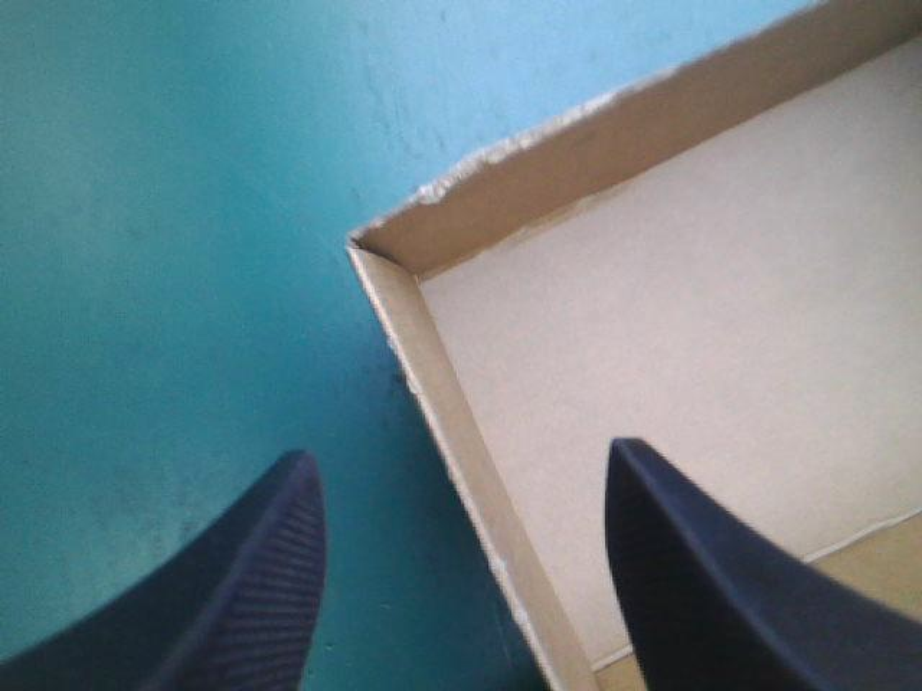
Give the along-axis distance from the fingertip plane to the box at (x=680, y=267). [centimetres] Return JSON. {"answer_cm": 19}
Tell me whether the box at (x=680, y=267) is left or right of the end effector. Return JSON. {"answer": "right"}
